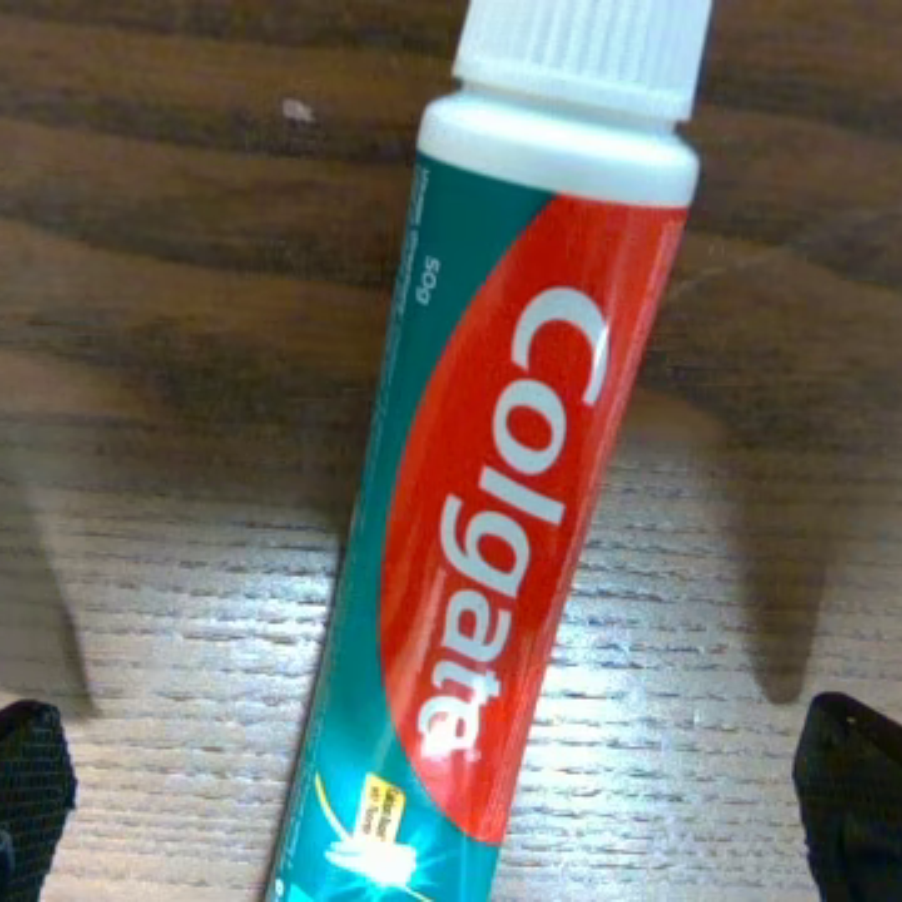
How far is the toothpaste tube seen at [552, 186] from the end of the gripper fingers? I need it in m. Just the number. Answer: 0.066
